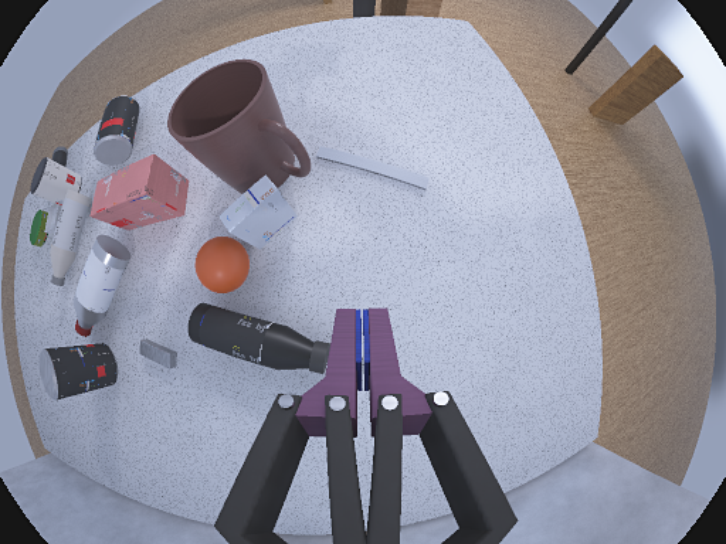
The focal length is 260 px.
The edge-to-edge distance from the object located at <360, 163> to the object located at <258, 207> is 0.065 m.
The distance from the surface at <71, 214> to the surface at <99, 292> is 0.190 m.
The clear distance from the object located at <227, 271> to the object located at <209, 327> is 0.015 m.
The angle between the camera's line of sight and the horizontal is 83 deg.
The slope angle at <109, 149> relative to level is 90 deg.
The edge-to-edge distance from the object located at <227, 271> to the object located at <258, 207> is 0.008 m.
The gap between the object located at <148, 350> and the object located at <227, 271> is 0.104 m.
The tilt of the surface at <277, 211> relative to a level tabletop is 90 deg.
